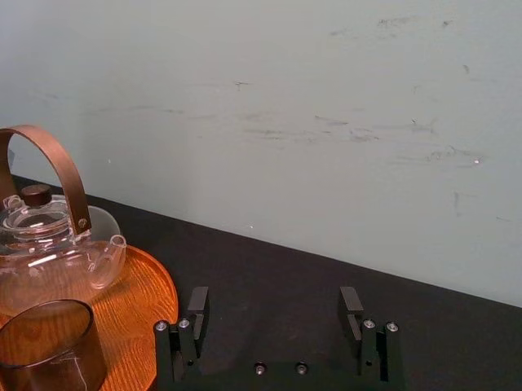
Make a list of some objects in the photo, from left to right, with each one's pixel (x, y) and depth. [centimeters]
1. clear glass teapot: [52, 247], 31.3 cm
2. brown glass cup: [54, 345], 27.7 cm
3. orange round tray: [144, 293], 36.3 cm

